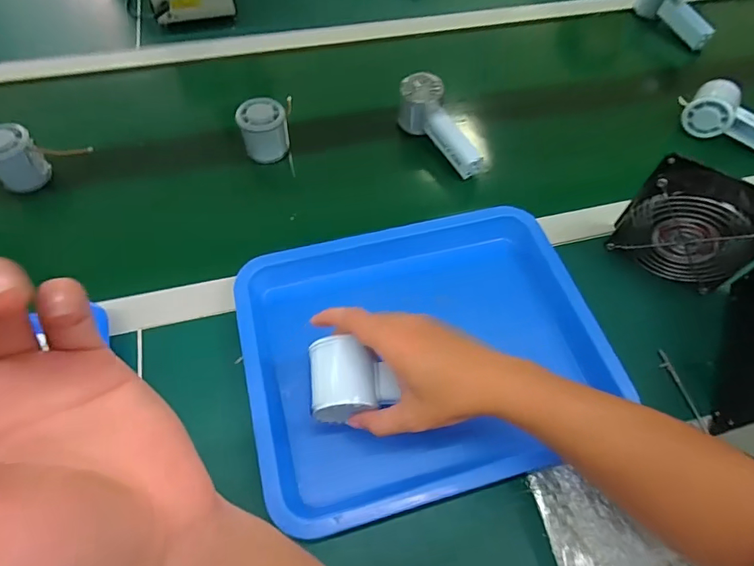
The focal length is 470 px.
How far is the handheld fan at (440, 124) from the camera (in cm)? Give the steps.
Edges: (407, 76), (463, 180)
Physical size: about 15.4 cm
Size in pixels = sqrt((463 - 407)^2 + (180 - 76)^2) = 118 px
Distance = focal length * physical size / size in pixels = 470 * 15.4 / 118 = 61.3 cm
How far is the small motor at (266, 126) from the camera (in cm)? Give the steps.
Edges: (263, 97), (263, 164)
Physical size: about 8.5 cm
Size in pixels = 164 - 97 = 67 px
Distance = focal length * physical size / size in pixels = 470 * 8.5 / 67 = 59.6 cm
